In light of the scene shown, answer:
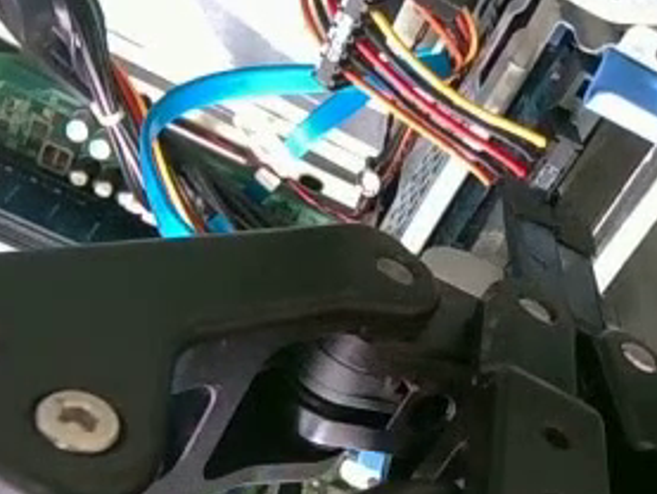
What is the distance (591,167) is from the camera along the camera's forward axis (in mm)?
191

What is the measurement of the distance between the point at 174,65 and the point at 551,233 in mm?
238

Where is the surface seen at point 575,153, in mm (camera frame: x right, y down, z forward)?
(50, -19, 187)

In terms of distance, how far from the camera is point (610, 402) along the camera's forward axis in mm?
114

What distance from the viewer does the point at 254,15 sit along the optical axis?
1.133 feet

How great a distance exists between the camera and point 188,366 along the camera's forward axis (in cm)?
9.0

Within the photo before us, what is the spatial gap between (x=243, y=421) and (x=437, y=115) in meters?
0.097

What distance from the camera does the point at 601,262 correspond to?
0.200 m

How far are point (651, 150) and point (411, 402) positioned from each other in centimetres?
10.5

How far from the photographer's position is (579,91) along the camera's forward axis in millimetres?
184

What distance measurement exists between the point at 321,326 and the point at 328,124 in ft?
0.616

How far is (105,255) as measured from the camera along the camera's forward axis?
0.305ft

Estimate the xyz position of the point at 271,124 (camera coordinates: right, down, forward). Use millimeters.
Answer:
(-16, -37, 297)

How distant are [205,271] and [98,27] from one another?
0.202 metres

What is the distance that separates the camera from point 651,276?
320mm

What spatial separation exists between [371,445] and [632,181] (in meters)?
0.109

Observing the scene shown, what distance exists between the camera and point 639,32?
170 mm

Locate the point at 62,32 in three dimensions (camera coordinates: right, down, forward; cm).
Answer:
(-7.1, -5.8, 27.3)
